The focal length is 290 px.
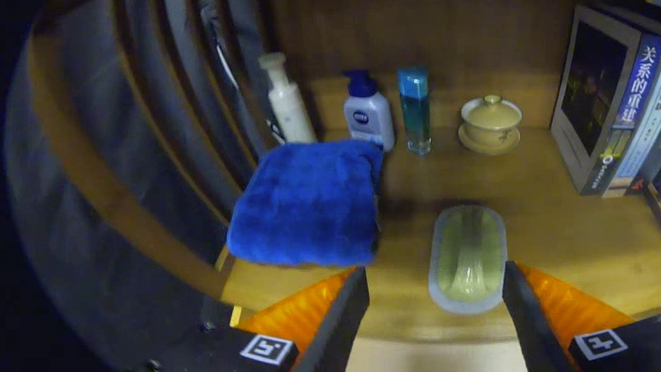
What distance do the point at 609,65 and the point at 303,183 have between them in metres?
0.372

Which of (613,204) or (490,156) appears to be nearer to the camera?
(613,204)

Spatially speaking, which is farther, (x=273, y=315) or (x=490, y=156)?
(x=490, y=156)

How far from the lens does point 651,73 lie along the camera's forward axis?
4.57 inches

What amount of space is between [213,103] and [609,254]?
52.1 centimetres

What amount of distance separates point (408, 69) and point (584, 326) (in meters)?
0.371

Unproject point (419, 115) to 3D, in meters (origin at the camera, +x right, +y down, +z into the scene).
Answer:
(0.117, -0.109, 0.372)

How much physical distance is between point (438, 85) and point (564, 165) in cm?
23.4

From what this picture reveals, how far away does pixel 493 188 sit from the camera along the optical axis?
0.323m

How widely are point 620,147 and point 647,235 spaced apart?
138 mm

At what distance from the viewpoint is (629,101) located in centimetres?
15.1

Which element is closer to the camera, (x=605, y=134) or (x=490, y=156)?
(x=605, y=134)

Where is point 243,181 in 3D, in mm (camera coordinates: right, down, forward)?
(-127, -4, 408)

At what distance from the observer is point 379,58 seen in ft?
1.312

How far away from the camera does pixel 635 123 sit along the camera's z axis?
0.161 metres

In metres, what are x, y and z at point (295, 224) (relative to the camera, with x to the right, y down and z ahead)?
(-0.039, 0.047, 0.312)

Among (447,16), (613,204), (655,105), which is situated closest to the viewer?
(655,105)

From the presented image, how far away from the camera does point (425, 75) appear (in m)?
0.335

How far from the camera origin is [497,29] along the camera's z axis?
11.58 inches

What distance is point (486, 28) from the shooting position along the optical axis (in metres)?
0.300

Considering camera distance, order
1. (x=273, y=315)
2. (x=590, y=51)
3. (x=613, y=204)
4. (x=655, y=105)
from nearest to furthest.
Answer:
(x=273, y=315)
(x=655, y=105)
(x=590, y=51)
(x=613, y=204)

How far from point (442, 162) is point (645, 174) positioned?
28.1 centimetres

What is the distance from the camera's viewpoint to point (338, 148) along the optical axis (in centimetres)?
36.5
